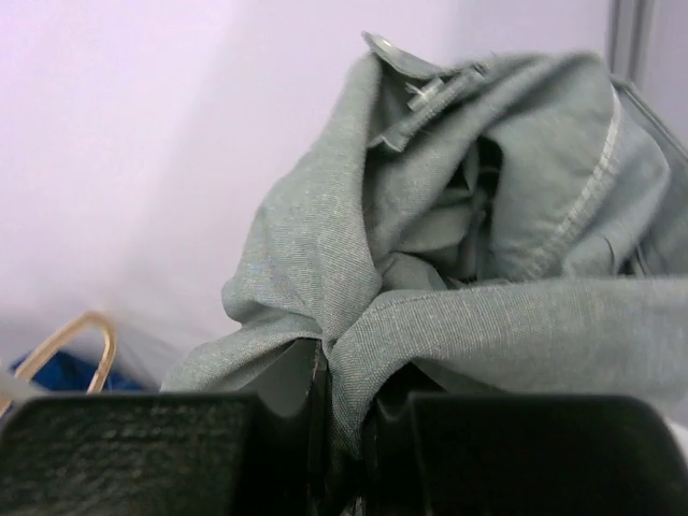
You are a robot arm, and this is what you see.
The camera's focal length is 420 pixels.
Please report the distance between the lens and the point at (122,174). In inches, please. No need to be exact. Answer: 20
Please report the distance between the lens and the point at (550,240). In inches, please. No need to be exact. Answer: 6
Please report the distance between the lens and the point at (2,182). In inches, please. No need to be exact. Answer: 20
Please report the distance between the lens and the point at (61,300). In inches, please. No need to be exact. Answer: 23
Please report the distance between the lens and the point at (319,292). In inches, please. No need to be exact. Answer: 4
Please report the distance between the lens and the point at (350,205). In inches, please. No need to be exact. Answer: 4
